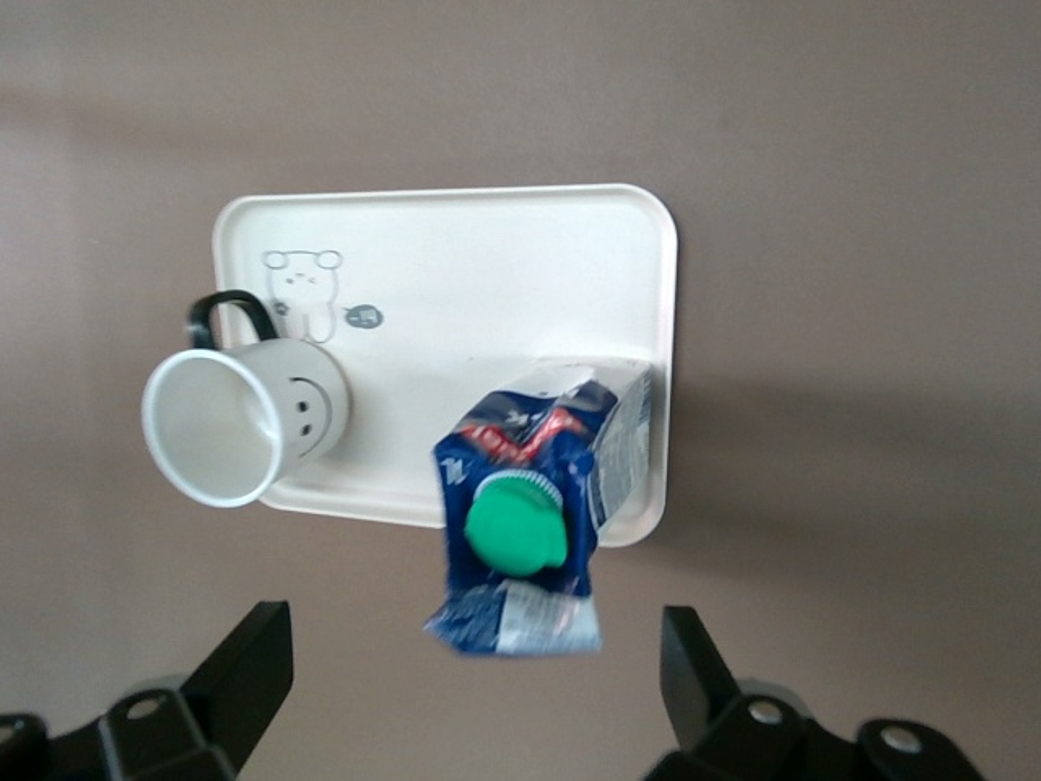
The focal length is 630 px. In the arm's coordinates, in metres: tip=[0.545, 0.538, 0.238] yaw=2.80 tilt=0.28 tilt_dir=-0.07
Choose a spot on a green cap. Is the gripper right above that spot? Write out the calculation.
Green cap: pixel (514, 529)
Spot straight below the gripper: (527, 550)
Error right in the image ≈ -0.004 m
Error up in the image ≈ 0.007 m
Image right, in the arm's axes = (cos(yaw), sin(yaw)) = (cos(2.80), sin(2.80)) = (-0.942, 0.335)
Image up, in the arm's axes = (-sin(yaw), cos(yaw)) = (-0.335, -0.942)
Move = error right * image right + error up * image up = -0.004 * (-0.942, 0.335) + 0.007 * (-0.335, -0.942) = (0.001, -0.008) m
New position = tip + move = (0.545, 0.538) + (0.001, -0.008) = (0.546, 0.530) m
Distance to move = sqrt(0.001^2 + (-0.008)^2) = 0.008 m
Lined up (within 0.02 m)? 0.008 < 0.02, so yes
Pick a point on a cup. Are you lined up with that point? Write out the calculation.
Cup: pixel (233, 418)
Spot straight below the gripper: (527, 550)
Error right in the image ≈ -0.247 m
Error up in the image ≈ -0.006 m, after correcting for the viewing angle (in raw pixels, the point is above the landing spot)
Image right, in the arm's axes = (cos(yaw), sin(yaw)) = (cos(2.80), sin(2.80)) = (-0.942, 0.335)
Image up, in the arm's axes = (-sin(yaw), cos(yaw)) = (-0.335, -0.942)
Move = error right * image right + error up * image up = -0.247 * (-0.942, 0.335) + (-0.006) * (-0.335, -0.942) = (0.235, -0.077) m
New position = tip + move = (0.545, 0.538) + (0.235, -0.077) = (0.780, 0.461) m
Distance to move = sqrt(0.235^2 + (-0.077)^2) = 0.247 m
Lined up (within 0.02 m)? 0.247 >= 0.02, so no
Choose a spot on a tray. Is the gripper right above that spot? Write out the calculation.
Tray: pixel (435, 292)
Spot straight below the gripper: (527, 550)
Error right in the image ≈ -0.111 m
Error up in the image ≈ 0.077 m
Image right, in the arm's axes = (cos(yaw), sin(yaw)) = (cos(2.80), sin(2.80)) = (-0.942, 0.335)
Image up, in the arm's axes = (-sin(yaw), cos(yaw)) = (-0.335, -0.942)
Move = error right * image right + error up * image up = -0.111 * (-0.942, 0.335) + 0.077 * (-0.335, -0.942) = (0.079, -0.110) m
New position = tip + move = (0.545, 0.538) + (0.079, -0.110) = (0.624, 0.428) m
Distance to move = sqrt(0.079^2 + (-0.110)^2) = 0.135 m
Lined up (within 0.02 m)? 0.135 >= 0.02, so no
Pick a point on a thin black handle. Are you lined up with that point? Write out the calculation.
Thin black handle: pixel (200, 329)
Spot straight below the gripper: (527, 550)
Error right in the image ≈ -0.230 m
Error up in the image ≈ 0.058 m
Image right, in the arm's axes = (cos(yaw), sin(yaw)) = (cos(2.80), sin(2.80)) = (-0.942, 0.335)
Image up, in the arm's axes = (-sin(yaw), cos(yaw)) = (-0.335, -0.942)
Move = error right * image right + error up * image up = -0.230 * (-0.942, 0.335) + 0.058 * (-0.335, -0.942) = (0.197, -0.132) m
New position = tip + move = (0.545, 0.538) + (0.197, -0.132) = (0.742, 0.406) m
Distance to move = sqrt(0.197^2 + (-0.132)^2) = 0.237 m
Lined up (within 0.02 m)? 0.237 >= 0.02, so no
